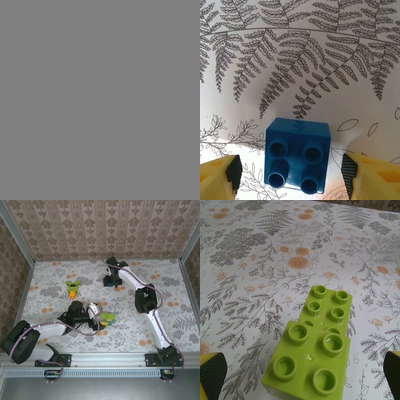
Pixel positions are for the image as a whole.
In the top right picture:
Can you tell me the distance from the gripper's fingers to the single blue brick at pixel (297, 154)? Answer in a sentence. Measured at the fingertips, my distance to the single blue brick at pixel (297, 154) is 1.8 centimeters.
